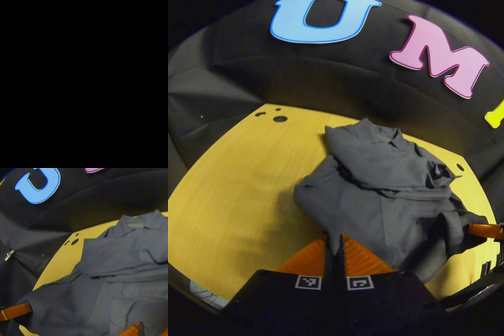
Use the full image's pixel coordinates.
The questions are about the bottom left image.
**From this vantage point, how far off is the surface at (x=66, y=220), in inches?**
29.6

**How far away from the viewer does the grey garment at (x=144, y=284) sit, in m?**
0.251

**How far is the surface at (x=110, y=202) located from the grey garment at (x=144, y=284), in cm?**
44.6

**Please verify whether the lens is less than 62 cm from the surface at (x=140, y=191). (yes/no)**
Yes.

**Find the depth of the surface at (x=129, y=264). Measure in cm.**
29.2

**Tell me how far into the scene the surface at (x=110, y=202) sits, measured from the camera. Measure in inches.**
21.0

